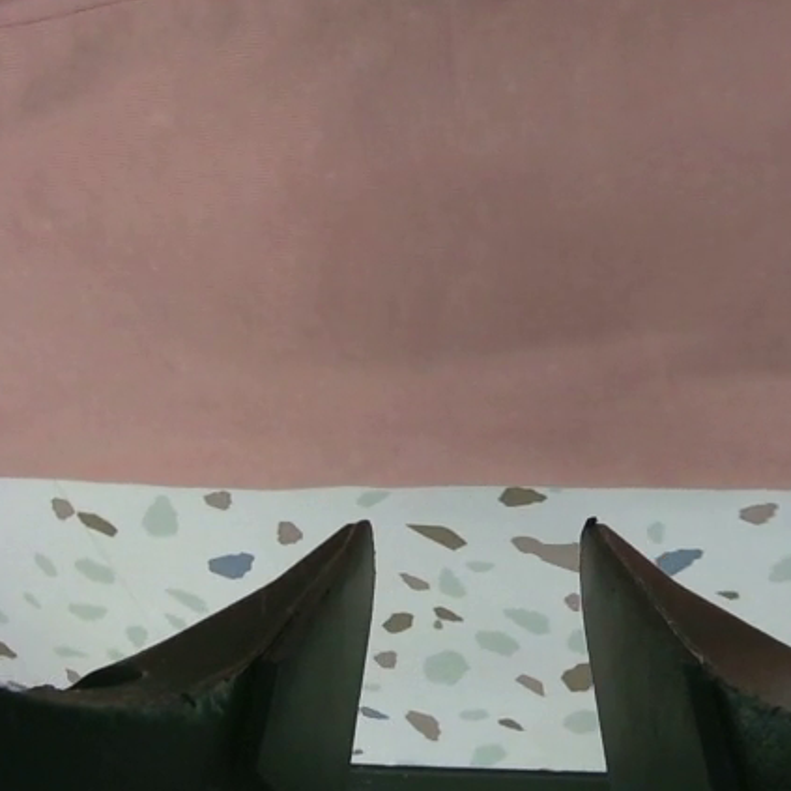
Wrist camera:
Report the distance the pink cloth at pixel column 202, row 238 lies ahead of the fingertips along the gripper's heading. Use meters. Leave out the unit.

0.073

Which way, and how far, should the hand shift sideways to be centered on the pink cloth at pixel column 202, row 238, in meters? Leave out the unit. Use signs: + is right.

-0.067

